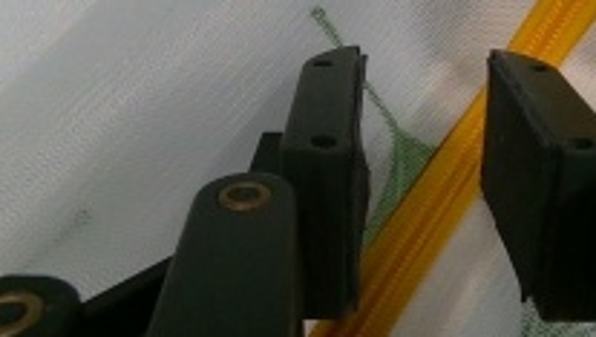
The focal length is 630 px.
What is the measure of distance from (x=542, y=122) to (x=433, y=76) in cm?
4.4

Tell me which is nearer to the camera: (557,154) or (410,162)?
(557,154)

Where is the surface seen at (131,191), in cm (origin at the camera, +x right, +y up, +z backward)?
(-2.7, -0.4, -11.0)

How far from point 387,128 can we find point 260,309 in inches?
2.53

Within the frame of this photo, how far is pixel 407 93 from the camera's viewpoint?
116mm

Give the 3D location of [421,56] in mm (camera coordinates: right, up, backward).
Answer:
(24, 22, -119)

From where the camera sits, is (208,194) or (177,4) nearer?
(208,194)

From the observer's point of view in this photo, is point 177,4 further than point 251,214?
Yes

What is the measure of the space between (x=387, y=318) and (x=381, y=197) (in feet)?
0.07

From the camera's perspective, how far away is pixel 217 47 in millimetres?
118

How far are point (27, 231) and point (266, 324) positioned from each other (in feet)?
0.22

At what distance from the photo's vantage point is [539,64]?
89 millimetres

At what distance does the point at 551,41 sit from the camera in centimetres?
10.7

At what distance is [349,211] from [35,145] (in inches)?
2.41

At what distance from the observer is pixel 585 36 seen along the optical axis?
10.7 cm

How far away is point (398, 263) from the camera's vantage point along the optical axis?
10.7 cm

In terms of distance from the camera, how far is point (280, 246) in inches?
2.50

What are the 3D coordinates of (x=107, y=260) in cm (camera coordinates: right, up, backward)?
(-2.8, -1.4, -10.1)

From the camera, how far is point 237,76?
11.6 centimetres

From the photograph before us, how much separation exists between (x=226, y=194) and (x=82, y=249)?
0.139 feet

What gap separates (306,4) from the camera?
0.12 metres
